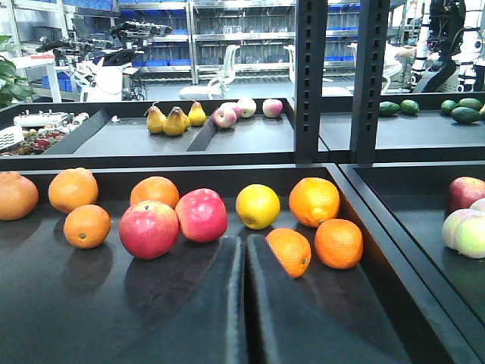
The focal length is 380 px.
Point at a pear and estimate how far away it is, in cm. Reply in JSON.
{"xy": [198, 117], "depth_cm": 148.3}
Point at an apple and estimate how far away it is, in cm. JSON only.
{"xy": [148, 224], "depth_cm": 59.4}
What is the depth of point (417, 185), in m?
0.843
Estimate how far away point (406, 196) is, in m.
0.843
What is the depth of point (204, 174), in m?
0.838
